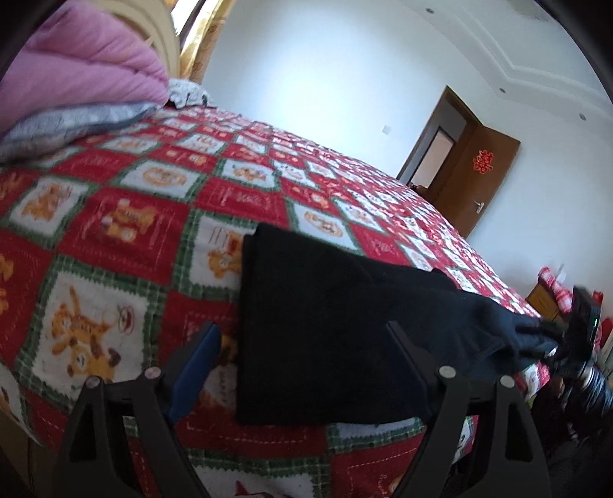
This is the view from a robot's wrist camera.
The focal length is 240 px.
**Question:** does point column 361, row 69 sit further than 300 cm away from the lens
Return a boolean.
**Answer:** false

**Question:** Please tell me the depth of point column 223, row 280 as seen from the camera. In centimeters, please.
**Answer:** Looks like 15.4 cm.

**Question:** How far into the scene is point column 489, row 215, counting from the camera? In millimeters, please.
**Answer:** Somewhere near 2080 mm.

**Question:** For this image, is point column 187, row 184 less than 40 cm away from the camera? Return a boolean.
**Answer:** true

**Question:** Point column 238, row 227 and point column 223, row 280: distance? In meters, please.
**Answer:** Approximately 0.064 m.

